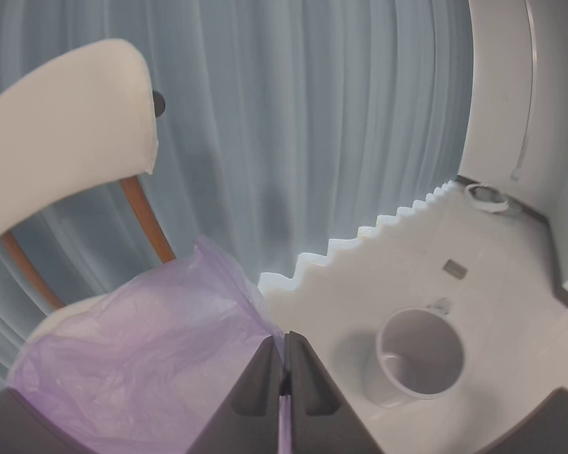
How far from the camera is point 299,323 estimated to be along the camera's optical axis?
671 millimetres

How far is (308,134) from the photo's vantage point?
65.1 centimetres

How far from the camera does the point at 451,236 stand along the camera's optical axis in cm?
100.2

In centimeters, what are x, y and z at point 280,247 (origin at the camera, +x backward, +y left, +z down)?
(-73.6, 1.4, 7.3)

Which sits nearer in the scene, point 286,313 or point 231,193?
point 231,193

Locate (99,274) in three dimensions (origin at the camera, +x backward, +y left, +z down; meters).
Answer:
(-0.363, 0.442, 0.109)

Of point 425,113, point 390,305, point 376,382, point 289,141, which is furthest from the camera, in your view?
point 425,113

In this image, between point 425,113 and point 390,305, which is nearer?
point 390,305

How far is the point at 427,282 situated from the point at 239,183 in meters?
0.875

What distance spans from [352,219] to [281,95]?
0.655 meters

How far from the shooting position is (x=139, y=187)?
0.263 m

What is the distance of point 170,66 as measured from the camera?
31.7 centimetres

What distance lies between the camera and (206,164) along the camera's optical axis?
0.444 metres

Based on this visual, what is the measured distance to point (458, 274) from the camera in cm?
76.2

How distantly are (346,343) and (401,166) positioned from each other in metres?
0.947

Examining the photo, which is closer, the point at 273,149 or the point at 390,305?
the point at 273,149

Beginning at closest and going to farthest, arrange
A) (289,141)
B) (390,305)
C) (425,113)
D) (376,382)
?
(376,382), (289,141), (390,305), (425,113)

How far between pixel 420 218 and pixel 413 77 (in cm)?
85.4

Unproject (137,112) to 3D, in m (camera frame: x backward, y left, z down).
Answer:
(-0.136, 0.127, -0.102)

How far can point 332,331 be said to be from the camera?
0.632 m

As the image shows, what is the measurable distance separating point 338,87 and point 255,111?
27.3 centimetres

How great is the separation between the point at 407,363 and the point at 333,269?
48.6 centimetres

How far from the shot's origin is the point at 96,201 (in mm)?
353
